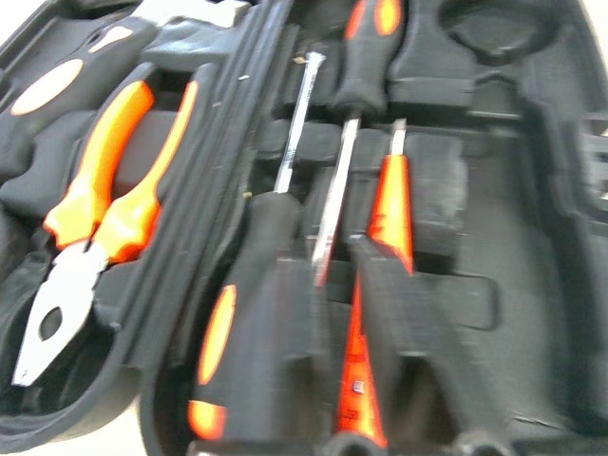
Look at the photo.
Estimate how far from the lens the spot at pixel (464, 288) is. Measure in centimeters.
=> 13.5 cm
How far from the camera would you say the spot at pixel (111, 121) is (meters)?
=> 0.168 m
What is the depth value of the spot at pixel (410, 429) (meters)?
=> 0.078 m
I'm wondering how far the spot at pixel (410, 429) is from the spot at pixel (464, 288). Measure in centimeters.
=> 7.0 cm
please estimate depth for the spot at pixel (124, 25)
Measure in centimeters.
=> 21.1 cm
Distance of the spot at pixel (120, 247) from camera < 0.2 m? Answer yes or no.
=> Yes
